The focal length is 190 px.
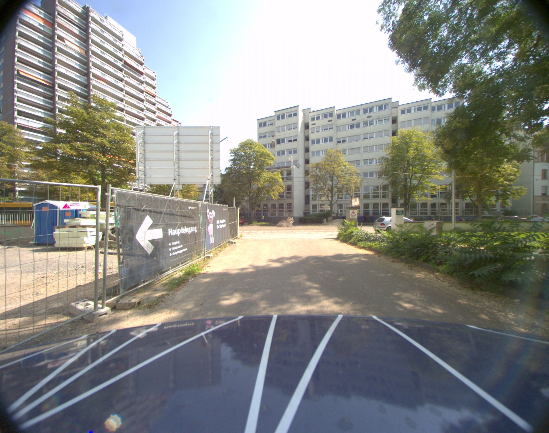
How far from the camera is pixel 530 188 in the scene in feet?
130

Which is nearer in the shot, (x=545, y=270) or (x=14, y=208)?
(x=14, y=208)

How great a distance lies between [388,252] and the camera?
675 centimetres

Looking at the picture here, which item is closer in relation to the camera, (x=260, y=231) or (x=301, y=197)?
(x=260, y=231)

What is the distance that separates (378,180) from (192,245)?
43.3 meters

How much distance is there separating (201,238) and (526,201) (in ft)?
211

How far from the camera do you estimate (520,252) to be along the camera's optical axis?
3.08 metres

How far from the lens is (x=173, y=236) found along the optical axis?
509 centimetres

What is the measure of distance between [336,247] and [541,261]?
21.8 ft

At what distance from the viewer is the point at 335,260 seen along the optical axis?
695cm

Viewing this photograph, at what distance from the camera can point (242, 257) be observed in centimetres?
750

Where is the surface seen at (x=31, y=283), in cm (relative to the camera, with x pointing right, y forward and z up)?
(-636, 503, -169)

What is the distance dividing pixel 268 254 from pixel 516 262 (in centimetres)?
661

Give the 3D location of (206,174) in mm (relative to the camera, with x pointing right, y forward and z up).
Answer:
(-4155, 11552, 2623)

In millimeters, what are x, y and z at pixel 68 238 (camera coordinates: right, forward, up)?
(-9088, 8463, -882)

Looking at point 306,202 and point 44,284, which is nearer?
point 44,284

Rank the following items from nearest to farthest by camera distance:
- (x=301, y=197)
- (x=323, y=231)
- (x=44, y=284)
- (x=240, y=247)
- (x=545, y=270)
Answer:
1. (x=545, y=270)
2. (x=44, y=284)
3. (x=240, y=247)
4. (x=323, y=231)
5. (x=301, y=197)

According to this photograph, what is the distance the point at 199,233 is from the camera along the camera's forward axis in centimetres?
658

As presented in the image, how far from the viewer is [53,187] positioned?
3118cm

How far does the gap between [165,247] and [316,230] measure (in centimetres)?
1825

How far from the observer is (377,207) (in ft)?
144

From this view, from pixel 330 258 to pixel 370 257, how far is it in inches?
58.9

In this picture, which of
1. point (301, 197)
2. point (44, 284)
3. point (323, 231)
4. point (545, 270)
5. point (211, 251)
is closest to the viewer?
point (545, 270)
